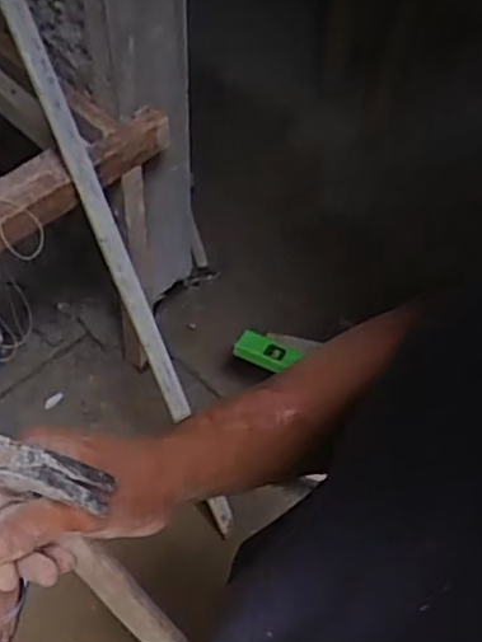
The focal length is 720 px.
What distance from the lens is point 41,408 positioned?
1.600 meters

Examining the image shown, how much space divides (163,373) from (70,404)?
420 millimetres

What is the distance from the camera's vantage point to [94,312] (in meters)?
1.708

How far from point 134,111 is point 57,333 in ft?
2.108

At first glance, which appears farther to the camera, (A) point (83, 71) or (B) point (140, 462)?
(A) point (83, 71)

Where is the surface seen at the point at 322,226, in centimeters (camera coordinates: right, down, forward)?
(19.5, -21.7, 185.0)

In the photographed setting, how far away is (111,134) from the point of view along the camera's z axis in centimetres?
118.7

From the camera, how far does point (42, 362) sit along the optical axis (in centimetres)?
164.0

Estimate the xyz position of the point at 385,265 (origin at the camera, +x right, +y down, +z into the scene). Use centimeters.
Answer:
(36.0, -12.7, 188.7)

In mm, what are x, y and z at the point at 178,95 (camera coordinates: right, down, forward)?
(-107, -357, 1251)

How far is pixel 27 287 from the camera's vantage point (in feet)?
5.484

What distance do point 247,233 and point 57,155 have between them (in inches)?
30.12

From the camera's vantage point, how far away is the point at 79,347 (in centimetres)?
168.7

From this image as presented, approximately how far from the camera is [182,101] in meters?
1.262

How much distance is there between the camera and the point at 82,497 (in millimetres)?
373

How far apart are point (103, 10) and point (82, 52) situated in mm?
130

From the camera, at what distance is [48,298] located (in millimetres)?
1708

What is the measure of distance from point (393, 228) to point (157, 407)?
74.8 centimetres

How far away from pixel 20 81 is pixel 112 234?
0.347 metres
